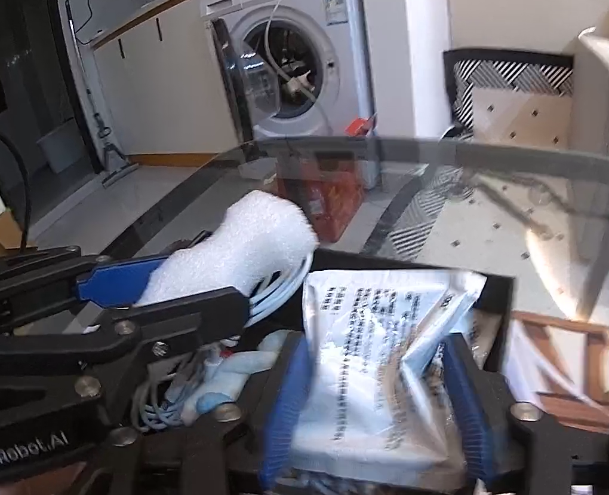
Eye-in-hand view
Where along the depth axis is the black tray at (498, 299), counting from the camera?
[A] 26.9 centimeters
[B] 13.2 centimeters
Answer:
[B] 13.2 centimeters
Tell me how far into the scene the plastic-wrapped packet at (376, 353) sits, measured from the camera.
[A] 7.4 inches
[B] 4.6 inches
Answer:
[B] 4.6 inches
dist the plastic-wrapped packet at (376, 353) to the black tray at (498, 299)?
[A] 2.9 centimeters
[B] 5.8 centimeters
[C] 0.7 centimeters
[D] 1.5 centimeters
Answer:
[B] 5.8 centimeters
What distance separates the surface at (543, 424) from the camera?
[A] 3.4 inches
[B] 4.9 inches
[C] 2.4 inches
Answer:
[C] 2.4 inches
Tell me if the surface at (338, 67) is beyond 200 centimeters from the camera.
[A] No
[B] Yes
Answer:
[A] No
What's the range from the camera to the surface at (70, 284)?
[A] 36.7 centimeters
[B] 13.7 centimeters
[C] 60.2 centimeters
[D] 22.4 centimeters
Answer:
[B] 13.7 centimeters
